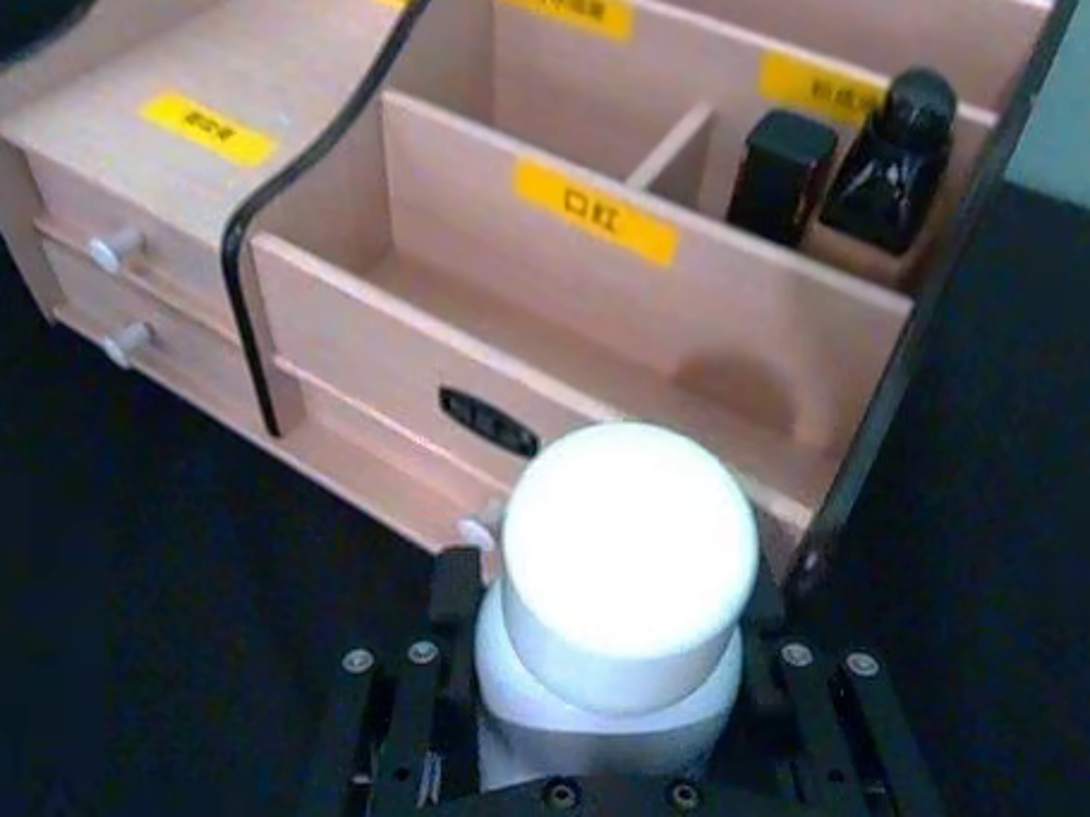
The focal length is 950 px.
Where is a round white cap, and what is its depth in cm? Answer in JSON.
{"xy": [626, 533], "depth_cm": 12.1}
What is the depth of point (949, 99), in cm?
22.2
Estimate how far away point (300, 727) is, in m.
0.25
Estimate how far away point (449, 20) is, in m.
0.29
